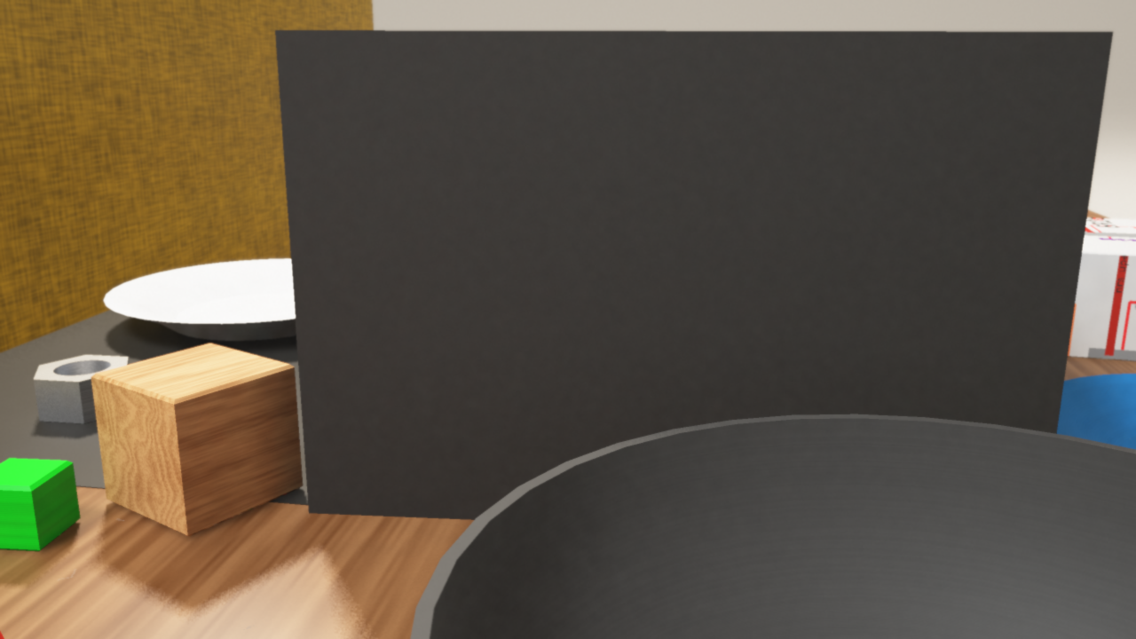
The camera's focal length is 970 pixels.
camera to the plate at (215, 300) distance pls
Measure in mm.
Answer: ~656 millimetres
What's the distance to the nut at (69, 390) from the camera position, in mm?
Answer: ~439 millimetres
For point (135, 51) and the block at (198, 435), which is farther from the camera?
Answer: Point (135, 51)
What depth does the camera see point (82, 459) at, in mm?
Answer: ~404 millimetres
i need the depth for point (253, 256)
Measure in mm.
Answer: ~1316 millimetres
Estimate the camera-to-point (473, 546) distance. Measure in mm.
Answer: ~185 millimetres
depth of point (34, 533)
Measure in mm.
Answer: ~326 millimetres
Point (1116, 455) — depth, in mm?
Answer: ~229 millimetres
